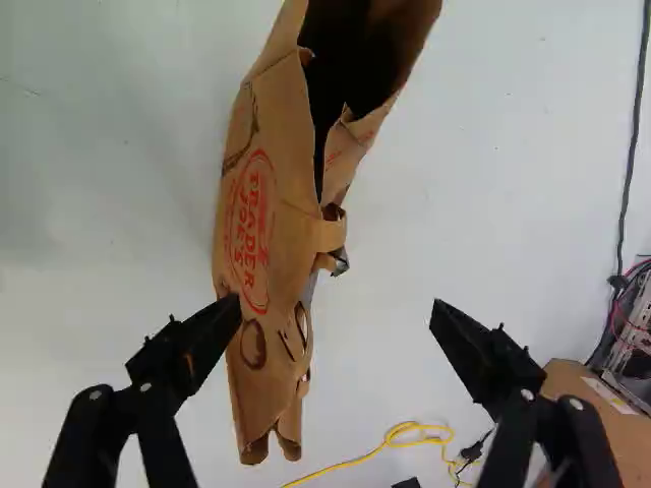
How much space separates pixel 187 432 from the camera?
67.8 centimetres

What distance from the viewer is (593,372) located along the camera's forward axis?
0.974 metres

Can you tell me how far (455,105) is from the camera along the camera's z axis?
0.430 meters

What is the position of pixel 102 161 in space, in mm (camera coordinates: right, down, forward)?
(-361, -144, 370)

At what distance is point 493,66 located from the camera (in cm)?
41.3

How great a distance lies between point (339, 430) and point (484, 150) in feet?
2.991

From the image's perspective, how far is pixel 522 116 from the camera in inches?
18.23

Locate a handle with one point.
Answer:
[328, 235]

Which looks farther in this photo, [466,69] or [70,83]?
[466,69]

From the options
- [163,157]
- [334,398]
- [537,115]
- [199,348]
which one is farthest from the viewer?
[334,398]

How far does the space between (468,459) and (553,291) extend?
3.002ft

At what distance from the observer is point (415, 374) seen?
0.757m

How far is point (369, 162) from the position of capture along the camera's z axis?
446 mm

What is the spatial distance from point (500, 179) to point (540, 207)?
0.504 feet

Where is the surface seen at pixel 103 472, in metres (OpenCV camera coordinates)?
(-0.084, 0.080, 0.083)

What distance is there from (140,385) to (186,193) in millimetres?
390

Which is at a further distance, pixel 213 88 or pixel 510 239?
pixel 510 239

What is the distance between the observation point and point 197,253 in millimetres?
464
